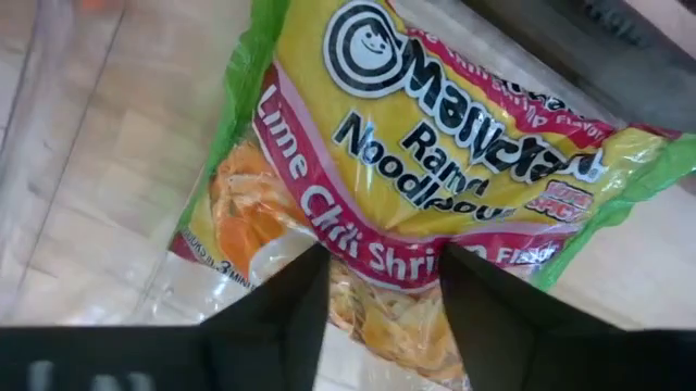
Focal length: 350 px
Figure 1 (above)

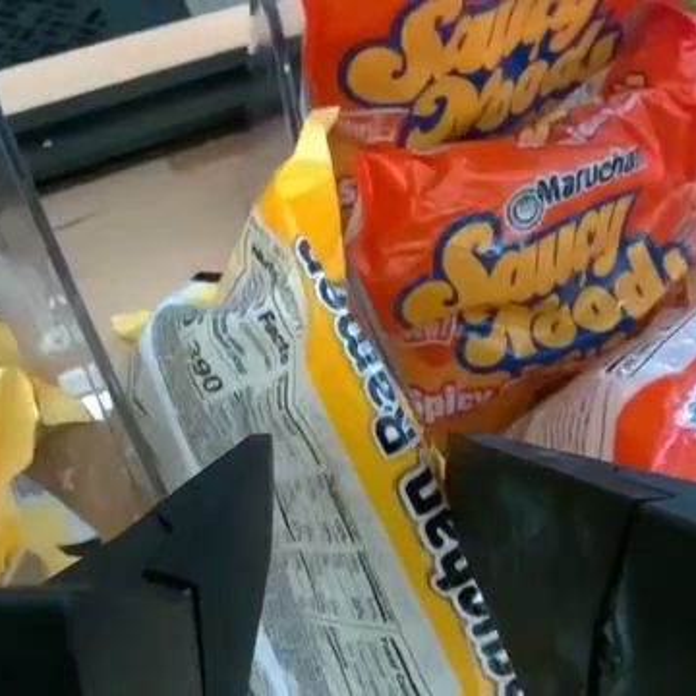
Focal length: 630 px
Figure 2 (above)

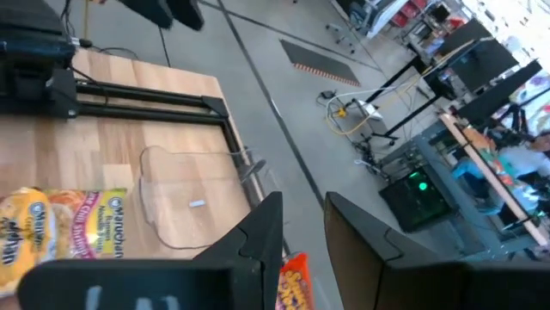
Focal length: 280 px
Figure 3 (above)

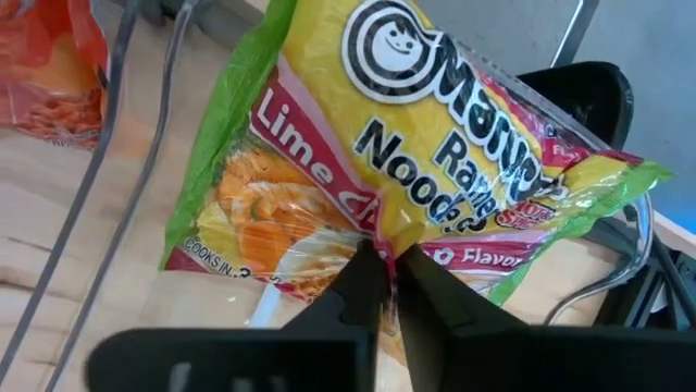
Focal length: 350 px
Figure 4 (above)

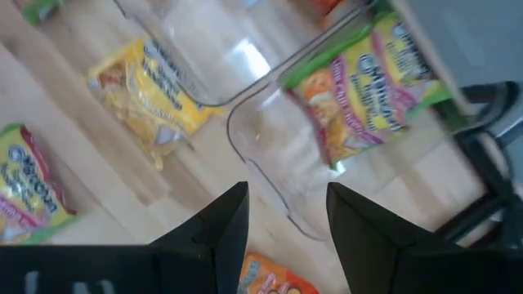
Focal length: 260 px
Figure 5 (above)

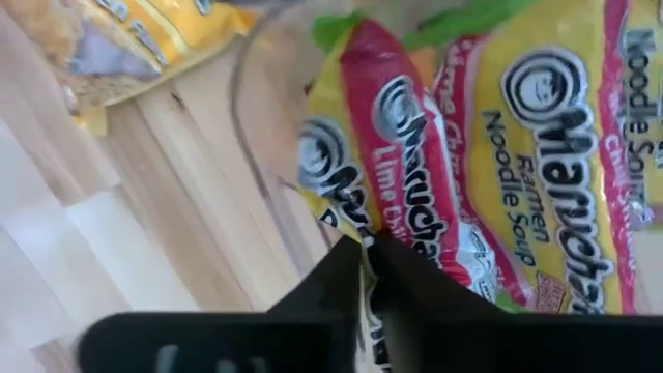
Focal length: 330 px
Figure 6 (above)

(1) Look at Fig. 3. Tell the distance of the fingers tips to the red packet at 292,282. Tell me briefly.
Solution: Something like 415 mm.
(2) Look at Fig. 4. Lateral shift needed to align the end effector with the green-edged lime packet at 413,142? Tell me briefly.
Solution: That's 4 mm to the right.
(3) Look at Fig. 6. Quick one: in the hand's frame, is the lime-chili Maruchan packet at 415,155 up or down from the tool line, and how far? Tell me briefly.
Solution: A correction of 32 mm up.
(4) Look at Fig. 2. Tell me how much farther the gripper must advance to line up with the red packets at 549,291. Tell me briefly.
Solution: 71 mm forward.
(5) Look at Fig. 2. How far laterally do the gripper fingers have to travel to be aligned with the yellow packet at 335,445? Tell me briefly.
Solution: I'd say 4 mm to the left.
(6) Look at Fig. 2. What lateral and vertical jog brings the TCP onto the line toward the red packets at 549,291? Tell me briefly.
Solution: Roughly 58 mm to the right and 13 mm up.
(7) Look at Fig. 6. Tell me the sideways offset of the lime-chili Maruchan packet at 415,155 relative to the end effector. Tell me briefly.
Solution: About 12 mm to the right, I think.
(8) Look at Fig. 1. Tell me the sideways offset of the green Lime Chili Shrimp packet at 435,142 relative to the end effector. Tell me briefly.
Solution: Just about 10 mm to the right.
